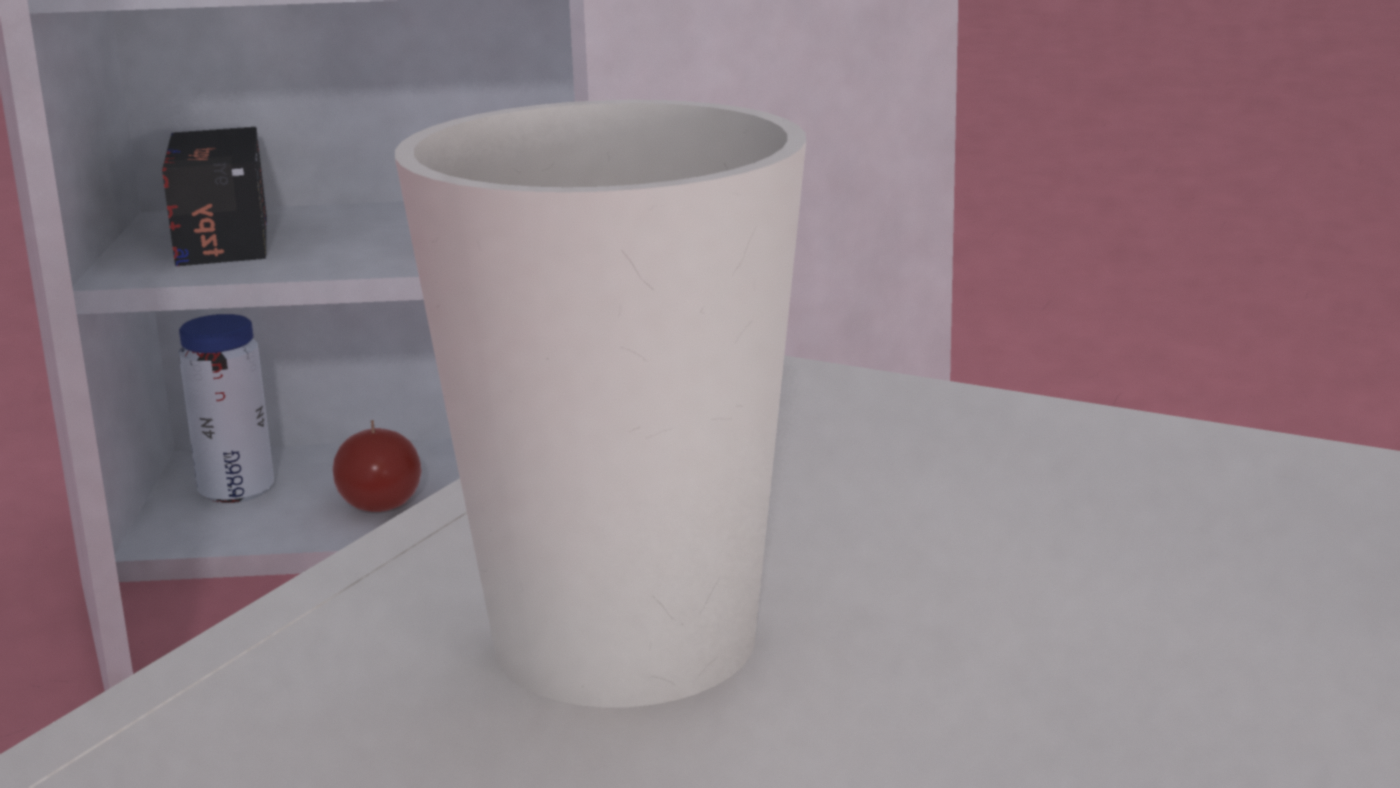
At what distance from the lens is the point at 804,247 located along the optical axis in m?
1.193

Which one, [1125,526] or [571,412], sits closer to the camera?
[571,412]

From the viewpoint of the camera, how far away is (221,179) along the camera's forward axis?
1315mm

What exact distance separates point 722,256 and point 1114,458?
156mm

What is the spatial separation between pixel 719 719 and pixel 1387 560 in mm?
140

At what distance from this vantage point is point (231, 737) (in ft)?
0.987

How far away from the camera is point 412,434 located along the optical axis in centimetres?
156.3

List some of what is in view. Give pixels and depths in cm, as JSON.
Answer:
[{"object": "cup", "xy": [611, 376], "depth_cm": 27.8}]

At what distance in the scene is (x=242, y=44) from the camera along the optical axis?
144.0cm

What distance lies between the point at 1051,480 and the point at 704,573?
11.8 centimetres

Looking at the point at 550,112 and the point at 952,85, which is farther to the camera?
the point at 952,85

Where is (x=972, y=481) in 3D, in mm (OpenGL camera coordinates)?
(59, -19, -391)

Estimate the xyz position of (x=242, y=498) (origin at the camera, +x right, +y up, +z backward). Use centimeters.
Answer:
(-36.4, -8.3, -144.5)

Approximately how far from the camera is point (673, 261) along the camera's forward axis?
0.272 metres

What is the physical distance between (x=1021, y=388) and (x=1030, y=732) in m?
1.416

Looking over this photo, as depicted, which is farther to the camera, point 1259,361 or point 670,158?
point 1259,361

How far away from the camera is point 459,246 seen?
277 millimetres

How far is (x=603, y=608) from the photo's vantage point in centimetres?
29.7
